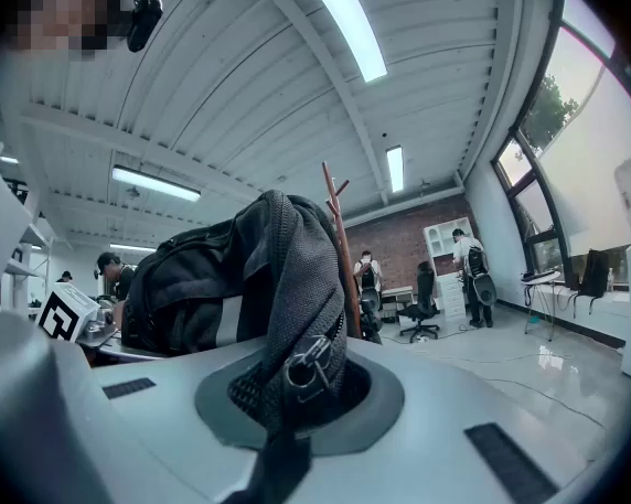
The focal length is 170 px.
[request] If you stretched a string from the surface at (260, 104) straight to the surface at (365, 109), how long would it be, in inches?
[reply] Approx. 45.2 in.
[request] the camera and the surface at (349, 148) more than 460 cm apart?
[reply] No.
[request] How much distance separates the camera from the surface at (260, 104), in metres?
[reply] Approx. 1.299 m.
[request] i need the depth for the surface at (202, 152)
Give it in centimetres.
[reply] Approx. 167.7 cm.
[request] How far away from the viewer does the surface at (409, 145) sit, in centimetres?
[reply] Approx. 209.9 cm.
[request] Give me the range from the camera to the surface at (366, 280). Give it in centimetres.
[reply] Approx. 278.5 cm.
